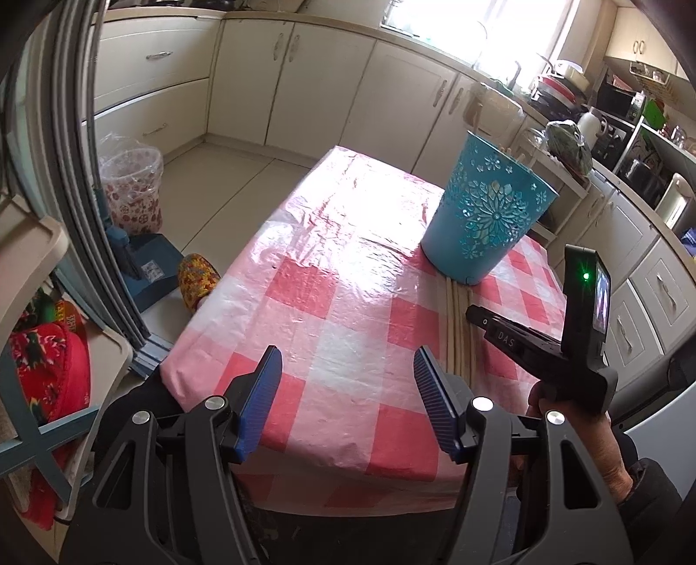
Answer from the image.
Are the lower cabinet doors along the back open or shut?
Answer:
Shut
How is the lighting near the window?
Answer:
The window is very bright and overexposed.
Where along the depth axis is the plastic-lined patterned waste bin near (133, 187), counting from the camera?
Answer:
About 547 mm
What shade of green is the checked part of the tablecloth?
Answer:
Red
At what distance from the camera does the yellow patterned slipper near (198, 278) appear?
Answer:
About 576 mm
depth check: the point near (305, 78) vs the turquoise holder near (487, 217), which is farther
Answer:
The point near (305, 78)
